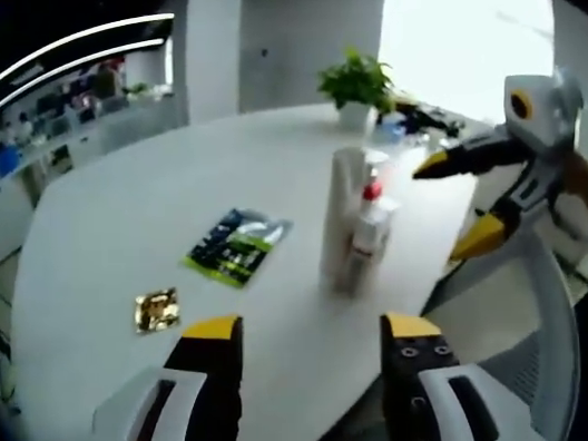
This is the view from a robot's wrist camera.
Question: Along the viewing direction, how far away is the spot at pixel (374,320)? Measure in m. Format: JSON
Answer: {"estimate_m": 0.260}

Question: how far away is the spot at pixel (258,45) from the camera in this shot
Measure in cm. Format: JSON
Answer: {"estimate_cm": 245.8}

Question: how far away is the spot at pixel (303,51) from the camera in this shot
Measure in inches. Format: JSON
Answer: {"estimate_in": 89.0}

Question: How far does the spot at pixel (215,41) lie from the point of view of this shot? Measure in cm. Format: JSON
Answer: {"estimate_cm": 198.2}

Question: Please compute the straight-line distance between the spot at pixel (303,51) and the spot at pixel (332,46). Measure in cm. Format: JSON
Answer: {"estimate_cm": 37.8}

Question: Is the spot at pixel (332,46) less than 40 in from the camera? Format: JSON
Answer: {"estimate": false}

